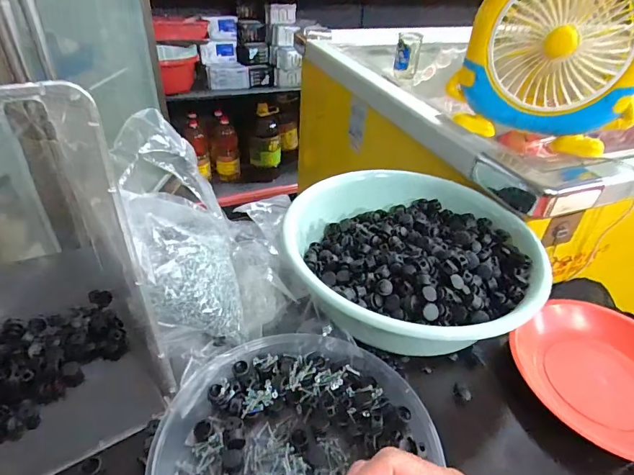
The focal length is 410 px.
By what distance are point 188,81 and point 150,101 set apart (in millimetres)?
397

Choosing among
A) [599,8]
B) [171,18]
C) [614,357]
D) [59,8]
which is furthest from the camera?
[171,18]

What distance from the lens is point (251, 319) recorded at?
0.465 meters

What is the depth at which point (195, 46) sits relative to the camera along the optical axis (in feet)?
5.292

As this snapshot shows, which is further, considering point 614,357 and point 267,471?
point 614,357

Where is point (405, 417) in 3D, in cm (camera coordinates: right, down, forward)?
(8.3, 16.7, 37.9)

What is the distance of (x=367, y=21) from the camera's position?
206.2cm

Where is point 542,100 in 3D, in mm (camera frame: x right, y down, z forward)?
(343, -209, 623)

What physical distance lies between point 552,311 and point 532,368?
0.069m

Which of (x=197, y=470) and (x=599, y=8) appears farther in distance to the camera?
(x=599, y=8)

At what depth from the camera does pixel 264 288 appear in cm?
48.8

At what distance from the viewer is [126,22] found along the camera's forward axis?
120.1 centimetres

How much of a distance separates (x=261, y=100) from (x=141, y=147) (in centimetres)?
155.7

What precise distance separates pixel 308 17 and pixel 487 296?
2.003m

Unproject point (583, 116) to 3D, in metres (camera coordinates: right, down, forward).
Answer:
(0.404, -0.184, 0.620)

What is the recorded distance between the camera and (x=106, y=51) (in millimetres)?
1219

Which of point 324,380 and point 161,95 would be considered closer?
point 324,380

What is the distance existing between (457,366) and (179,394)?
28.4 cm

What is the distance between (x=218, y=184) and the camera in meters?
2.033

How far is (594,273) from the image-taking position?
3.737 ft

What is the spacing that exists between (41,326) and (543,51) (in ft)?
2.354

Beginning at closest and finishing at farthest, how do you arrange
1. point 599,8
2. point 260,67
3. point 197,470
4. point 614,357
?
point 197,470 → point 614,357 → point 599,8 → point 260,67

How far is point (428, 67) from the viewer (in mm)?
1953
